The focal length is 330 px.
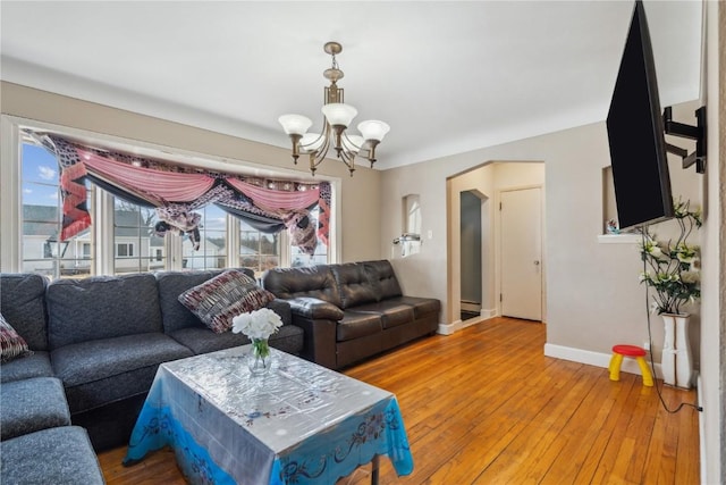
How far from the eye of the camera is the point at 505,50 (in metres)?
2.24

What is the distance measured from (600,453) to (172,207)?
372cm

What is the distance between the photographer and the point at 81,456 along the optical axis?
1.17m

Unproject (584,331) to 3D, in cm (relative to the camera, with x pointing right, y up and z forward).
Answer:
(221, -88, 333)

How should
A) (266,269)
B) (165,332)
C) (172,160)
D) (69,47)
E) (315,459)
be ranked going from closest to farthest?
(315,459) < (69,47) < (165,332) < (172,160) < (266,269)

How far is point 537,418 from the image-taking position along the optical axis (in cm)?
229

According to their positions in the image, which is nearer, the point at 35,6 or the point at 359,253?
the point at 35,6

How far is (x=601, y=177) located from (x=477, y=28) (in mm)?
2103

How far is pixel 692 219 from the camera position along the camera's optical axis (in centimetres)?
272

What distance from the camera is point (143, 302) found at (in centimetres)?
262

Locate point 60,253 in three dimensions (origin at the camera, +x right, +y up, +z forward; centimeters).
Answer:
(-245, -9, 271)

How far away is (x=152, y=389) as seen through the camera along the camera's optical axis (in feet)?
6.05

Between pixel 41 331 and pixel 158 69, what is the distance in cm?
198

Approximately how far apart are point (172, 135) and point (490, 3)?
9.25 ft

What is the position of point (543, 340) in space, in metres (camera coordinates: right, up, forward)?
(2.22, -1.20, 4.10)

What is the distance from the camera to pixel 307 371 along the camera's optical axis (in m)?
1.78

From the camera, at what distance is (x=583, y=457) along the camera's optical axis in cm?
188

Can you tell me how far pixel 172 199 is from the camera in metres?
3.15

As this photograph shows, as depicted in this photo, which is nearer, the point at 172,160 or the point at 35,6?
the point at 35,6

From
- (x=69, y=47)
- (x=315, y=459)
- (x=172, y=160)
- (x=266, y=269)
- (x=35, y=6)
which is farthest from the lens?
(x=266, y=269)

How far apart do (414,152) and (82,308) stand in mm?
3940

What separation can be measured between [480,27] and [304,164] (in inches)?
102

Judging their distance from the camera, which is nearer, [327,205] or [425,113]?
[425,113]
